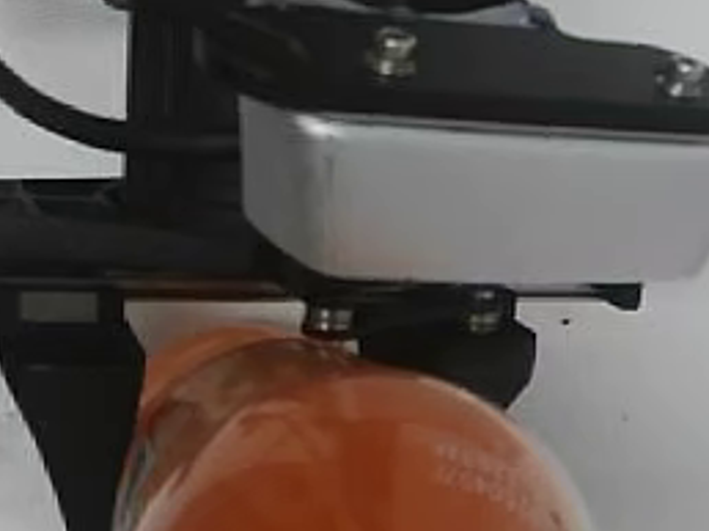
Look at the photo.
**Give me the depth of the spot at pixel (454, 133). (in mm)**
166 millimeters

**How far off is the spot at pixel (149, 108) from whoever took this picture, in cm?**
23 centimeters

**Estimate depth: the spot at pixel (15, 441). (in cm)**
32 centimeters

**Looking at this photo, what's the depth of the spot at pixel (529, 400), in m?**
0.35 meters

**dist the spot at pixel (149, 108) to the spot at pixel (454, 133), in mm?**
77 millimeters

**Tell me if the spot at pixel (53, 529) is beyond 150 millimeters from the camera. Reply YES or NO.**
YES

